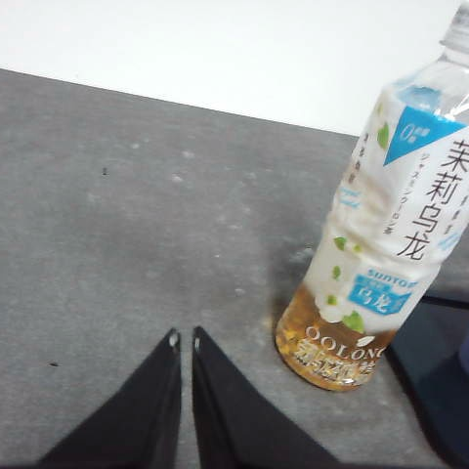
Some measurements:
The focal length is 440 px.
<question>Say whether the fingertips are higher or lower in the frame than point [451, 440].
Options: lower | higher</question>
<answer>higher</answer>
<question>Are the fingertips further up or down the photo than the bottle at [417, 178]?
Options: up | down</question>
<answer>down</answer>
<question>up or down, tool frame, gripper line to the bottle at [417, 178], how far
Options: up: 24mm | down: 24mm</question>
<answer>up: 24mm</answer>
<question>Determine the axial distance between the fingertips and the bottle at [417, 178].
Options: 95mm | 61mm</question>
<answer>95mm</answer>
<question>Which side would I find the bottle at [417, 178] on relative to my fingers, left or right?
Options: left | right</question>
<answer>right</answer>
